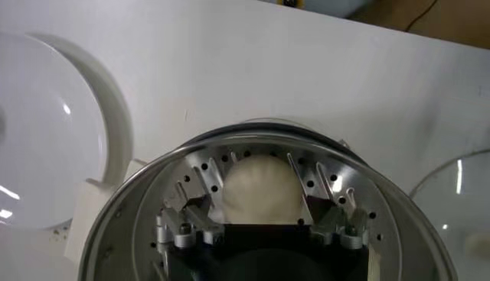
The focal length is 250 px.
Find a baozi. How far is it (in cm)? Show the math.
Pixel: (259, 189)
Endpoints: (220, 189), (302, 189)
Apparent size = 302 - 220 = 82 px
Physical size ≈ 7.3 cm
Distance = focal length × physical size / apparent size = 250 × 7.3 / 82 = 22.3 cm
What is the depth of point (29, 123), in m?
0.42
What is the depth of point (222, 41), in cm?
37.1
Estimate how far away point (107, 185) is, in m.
0.22
